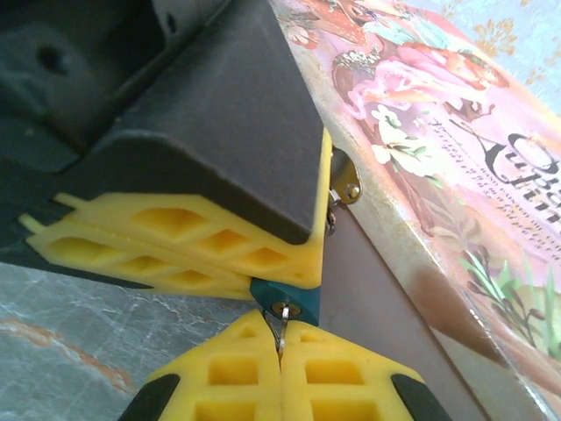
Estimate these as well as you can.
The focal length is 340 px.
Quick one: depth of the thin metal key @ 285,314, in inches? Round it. 4 inches
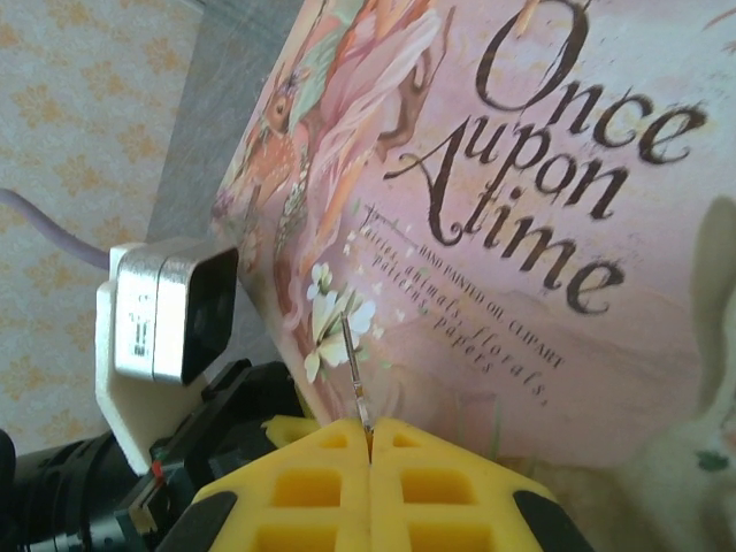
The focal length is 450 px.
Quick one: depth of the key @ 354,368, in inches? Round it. 5 inches
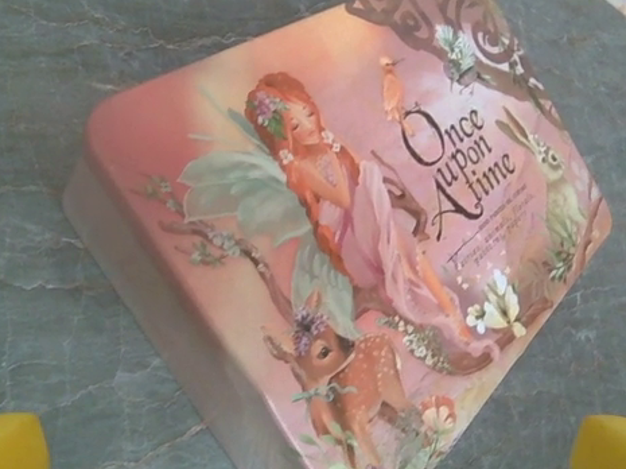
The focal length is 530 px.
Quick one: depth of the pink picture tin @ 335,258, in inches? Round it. 8 inches
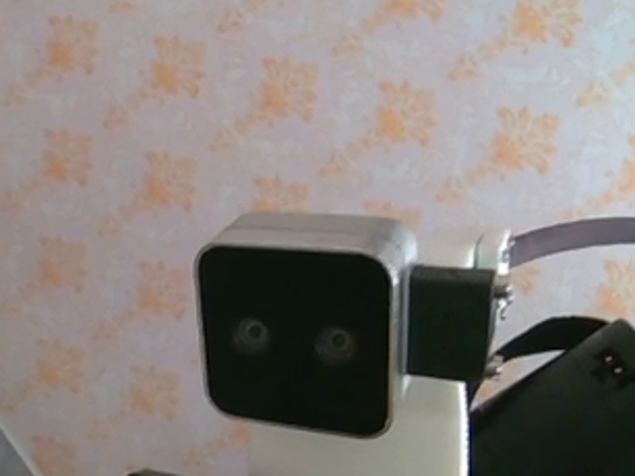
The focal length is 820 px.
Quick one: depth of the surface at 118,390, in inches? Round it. 28 inches
